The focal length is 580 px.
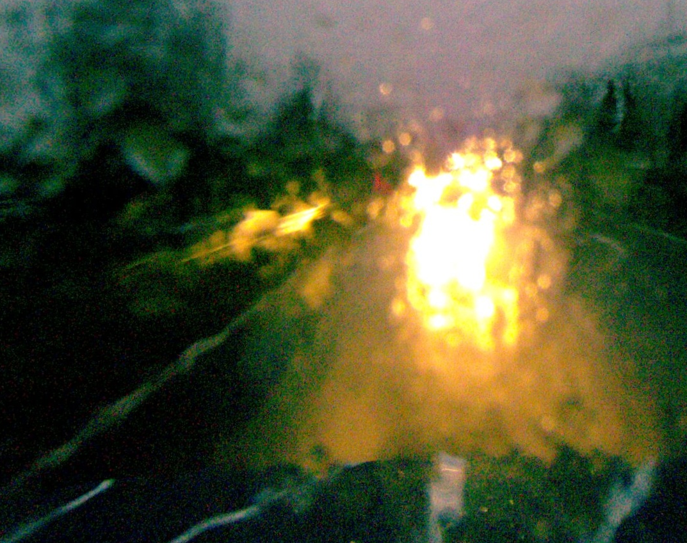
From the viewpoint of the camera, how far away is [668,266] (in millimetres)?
8249

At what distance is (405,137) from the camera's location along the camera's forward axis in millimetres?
47172

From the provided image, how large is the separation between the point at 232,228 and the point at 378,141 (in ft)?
90.9

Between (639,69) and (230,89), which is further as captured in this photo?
(639,69)

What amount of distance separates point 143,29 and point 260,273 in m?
5.20

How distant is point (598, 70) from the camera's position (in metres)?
64.8

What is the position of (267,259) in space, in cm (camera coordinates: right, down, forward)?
(-133, -26, 1141)

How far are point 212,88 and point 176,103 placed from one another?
76 cm

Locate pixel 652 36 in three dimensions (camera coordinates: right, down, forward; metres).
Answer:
(16.91, -12.65, 28.00)

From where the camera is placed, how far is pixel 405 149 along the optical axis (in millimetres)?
47053

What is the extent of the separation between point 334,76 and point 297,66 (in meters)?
56.5

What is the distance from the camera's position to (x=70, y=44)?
11.5 meters

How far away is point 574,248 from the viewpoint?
10.3m

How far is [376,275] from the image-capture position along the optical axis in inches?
344

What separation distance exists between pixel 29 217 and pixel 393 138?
81.7ft

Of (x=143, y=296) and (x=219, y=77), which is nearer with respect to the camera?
(x=143, y=296)

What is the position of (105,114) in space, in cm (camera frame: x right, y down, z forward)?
(-425, -291, 1135)

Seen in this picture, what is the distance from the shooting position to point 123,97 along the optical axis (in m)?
11.7

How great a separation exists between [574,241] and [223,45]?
805cm

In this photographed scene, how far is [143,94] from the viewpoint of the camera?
437 inches

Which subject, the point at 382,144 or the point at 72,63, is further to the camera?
the point at 382,144

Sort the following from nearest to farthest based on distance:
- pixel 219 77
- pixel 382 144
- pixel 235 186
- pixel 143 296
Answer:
pixel 143 296
pixel 219 77
pixel 382 144
pixel 235 186

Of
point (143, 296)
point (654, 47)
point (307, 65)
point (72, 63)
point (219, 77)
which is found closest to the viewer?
point (143, 296)
